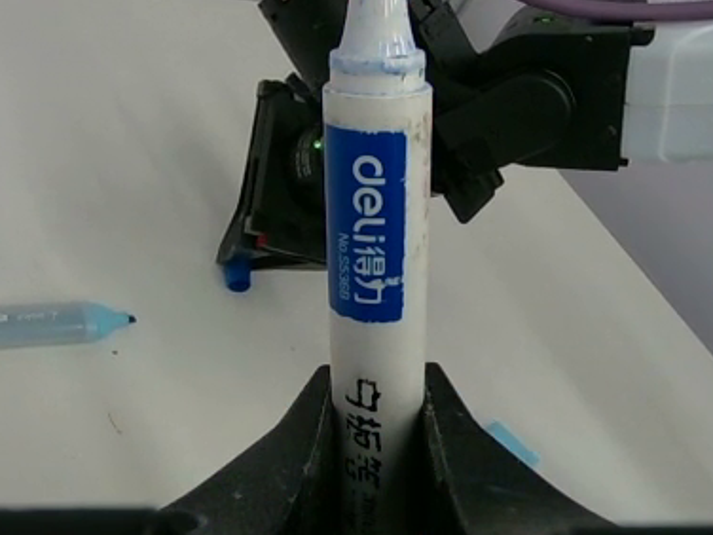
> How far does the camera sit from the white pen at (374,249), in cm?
approximately 10.4 cm
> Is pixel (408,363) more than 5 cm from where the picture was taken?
yes
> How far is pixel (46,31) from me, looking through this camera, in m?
approximately 0.583 m
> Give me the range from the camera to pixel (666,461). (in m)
approximately 0.590 m
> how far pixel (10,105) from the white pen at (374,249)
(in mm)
approximately 485 mm
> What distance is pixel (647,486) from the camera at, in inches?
approximately 22.0 in
